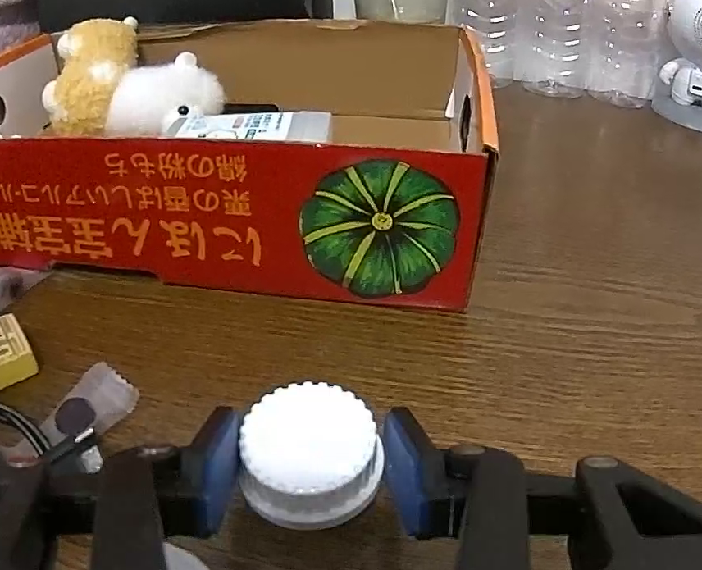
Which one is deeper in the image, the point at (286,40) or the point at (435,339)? The point at (286,40).
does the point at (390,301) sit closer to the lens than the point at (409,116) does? Yep.
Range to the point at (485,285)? About 0.264 metres.
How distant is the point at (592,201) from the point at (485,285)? About 0.119 metres.
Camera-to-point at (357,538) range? About 0.163 metres.
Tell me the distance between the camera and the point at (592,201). About 0.335 metres.
